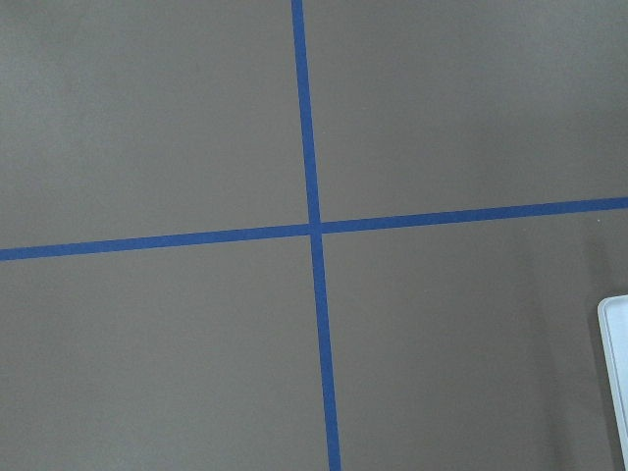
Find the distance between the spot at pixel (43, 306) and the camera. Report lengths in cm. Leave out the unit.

39.6

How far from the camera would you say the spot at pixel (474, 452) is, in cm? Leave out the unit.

37.8

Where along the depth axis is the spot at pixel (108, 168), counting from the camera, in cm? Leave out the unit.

40.4

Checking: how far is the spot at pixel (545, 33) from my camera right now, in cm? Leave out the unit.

40.4

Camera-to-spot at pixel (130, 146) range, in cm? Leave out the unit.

40.5

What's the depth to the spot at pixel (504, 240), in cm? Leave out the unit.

39.1

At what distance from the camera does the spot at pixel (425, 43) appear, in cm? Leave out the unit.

40.6

